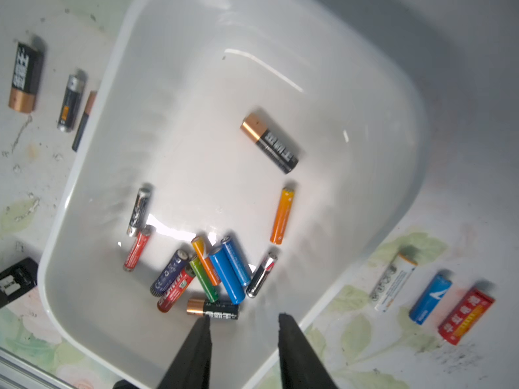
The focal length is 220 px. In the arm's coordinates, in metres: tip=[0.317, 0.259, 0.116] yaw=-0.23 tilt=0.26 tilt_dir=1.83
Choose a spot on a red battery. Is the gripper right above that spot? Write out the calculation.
Red battery: pixel (474, 304)
Going straight down, the gripper lands at: (253, 230)
Error right in the picture ≈ 0.180 m
Error up in the picture ≈ -0.047 m
Picture right, in the arm's axes = (cos(yaw), sin(yaw)) = (cos(-0.23), sin(-0.23)) = (0.974, -0.228)
Picture up, in the arm's axes = (-sin(yaw), cos(yaw)) = (0.228, 0.974)
Move = error right · picture right + error up · picture up = 0.180 · (0.974, -0.228) + (-0.047) · (0.228, 0.974) = (0.165, -0.087) m
New position = tip + move = (0.317, 0.259) + (0.165, -0.087) = (0.482, 0.172) m
Length of the move = √(0.165² + (-0.087)²) = 0.187 m
Lined up (within 0.02 m)? 0.187 ≥ 0.02, so no
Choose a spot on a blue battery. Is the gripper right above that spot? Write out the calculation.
Blue battery: pixel (437, 289)
Going straight down, the gripper lands at: (253, 230)
Error right in the picture ≈ 0.151 m
Error up in the picture ≈ -0.038 m
Picture right, in the arm's axes = (cos(yaw), sin(yaw)) = (cos(-0.23), sin(-0.23)) = (0.974, -0.228)
Picture up, in the arm's axes = (-sin(yaw), cos(yaw)) = (0.228, 0.974)
Move = error right · picture right + error up · picture up = 0.151 · (0.974, -0.228) + (-0.038) · (0.228, 0.974) = (0.138, -0.071) m
New position = tip + move = (0.317, 0.259) + (0.138, -0.071) = (0.455, 0.188) m
Length of the move = √(0.138² + (-0.071)²) = 0.155 m
Lined up (within 0.02 m)? 0.155 ≥ 0.02, so no
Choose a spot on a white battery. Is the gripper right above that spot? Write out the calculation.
White battery: pixel (401, 267)
Going straight down, the gripper lands at: (253, 230)
Error right in the picture ≈ 0.119 m
Error up in the picture ≈ -0.020 m
Picture right, in the arm's axes = (cos(yaw), sin(yaw)) = (cos(-0.23), sin(-0.23)) = (0.974, -0.228)
Picture up, in the arm's axes = (-sin(yaw), cos(yaw)) = (0.228, 0.974)
Move = error right · picture right + error up · picture up = 0.119 · (0.974, -0.228) + (-0.020) · (0.228, 0.974) = (0.111, -0.047) m
New position = tip + move = (0.317, 0.259) + (0.111, -0.047) = (0.428, 0.212) m
Length of the move = √(0.111² + (-0.047)²) = 0.121 m
Lined up (within 0.02 m)? 0.121 ≥ 0.02, so no
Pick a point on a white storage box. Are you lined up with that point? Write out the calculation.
White storage box: pixel (213, 57)
Going straight down, the gripper lands at: (253, 230)
Error right in the picture ≈ -0.034 m
Error up in the picture ≈ 0.127 m
Picture right, in the arm's axes = (cos(yaw), sin(yaw)) = (cos(-0.23), sin(-0.23)) = (0.974, -0.228)
Picture up, in the arm's axes = (-sin(yaw), cos(yaw)) = (0.228, 0.974)
Move = error right · picture right + error up · picture up = -0.034 · (0.974, -0.228) + 0.127 · (0.228, 0.974) = (-0.004, 0.131) m
New position = tip + move = (0.317, 0.259) + (-0.004, 0.131) = (0.313, 0.390) m
Length of the move = √((-0.004)² + 0.131²) = 0.131 m
Lined up (within 0.02 m)? 0.131 ≥ 0.02, so no
